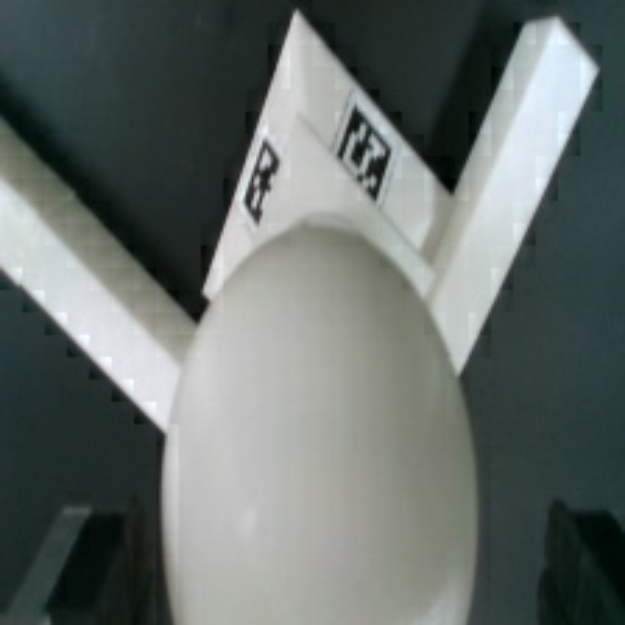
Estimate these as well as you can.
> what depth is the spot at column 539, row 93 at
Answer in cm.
Approx. 16.6 cm.
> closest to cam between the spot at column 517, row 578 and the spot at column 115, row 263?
The spot at column 115, row 263.
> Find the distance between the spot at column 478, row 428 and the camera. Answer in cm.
Approx. 22.7 cm.
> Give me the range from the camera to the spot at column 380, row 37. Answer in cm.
Approx. 19.5 cm.
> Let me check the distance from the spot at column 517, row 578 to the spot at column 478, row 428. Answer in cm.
Approx. 5.7 cm.
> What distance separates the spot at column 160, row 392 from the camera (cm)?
Approx. 19.2 cm.
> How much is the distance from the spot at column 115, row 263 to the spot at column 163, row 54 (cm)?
Approx. 5.7 cm.
